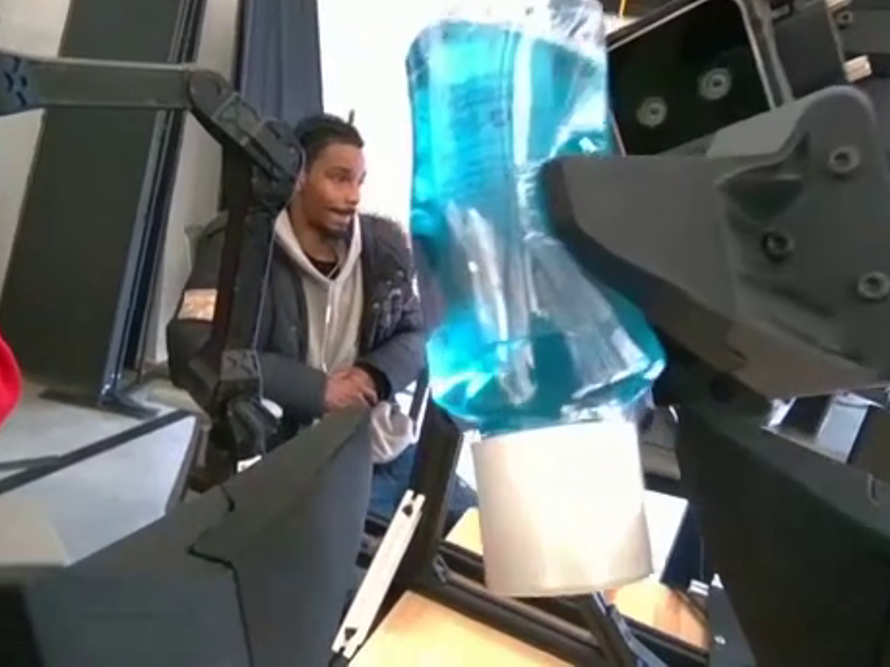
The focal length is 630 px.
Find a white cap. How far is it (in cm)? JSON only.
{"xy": [561, 479], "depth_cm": 7.6}
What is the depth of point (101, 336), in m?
2.478
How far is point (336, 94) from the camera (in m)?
2.878
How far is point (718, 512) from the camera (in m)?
0.091
